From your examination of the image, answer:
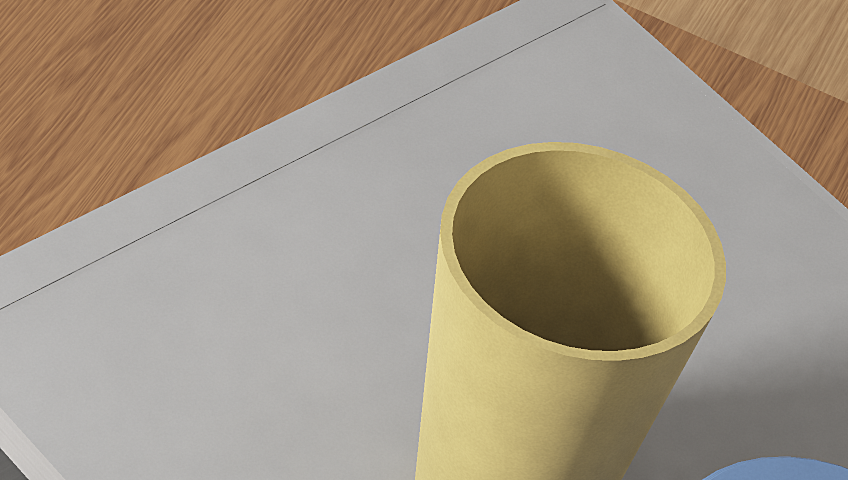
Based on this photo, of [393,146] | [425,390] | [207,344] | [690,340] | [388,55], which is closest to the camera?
[690,340]

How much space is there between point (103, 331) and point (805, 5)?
2415 mm

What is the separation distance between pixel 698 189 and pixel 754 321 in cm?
5.3

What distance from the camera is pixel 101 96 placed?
68.94 inches

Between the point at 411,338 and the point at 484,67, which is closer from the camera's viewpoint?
the point at 411,338

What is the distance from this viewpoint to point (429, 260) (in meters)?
0.887

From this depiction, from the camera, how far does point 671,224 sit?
782 millimetres

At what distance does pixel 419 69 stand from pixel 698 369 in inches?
5.34

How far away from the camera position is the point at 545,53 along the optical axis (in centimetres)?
95.4

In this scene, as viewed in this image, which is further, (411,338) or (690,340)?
(411,338)

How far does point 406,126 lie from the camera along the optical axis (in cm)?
92.2

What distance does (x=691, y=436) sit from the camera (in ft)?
2.819

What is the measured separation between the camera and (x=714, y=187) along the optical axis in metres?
0.927

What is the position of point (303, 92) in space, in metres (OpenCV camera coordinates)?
(-0.070, -0.086, 1.781)

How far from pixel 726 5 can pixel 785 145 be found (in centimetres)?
137.2

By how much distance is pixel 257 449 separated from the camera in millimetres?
830

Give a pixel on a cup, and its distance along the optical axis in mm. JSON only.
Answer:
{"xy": [569, 284], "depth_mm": 810}

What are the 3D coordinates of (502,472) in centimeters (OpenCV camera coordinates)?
(2.0, 5.9, 77.9)
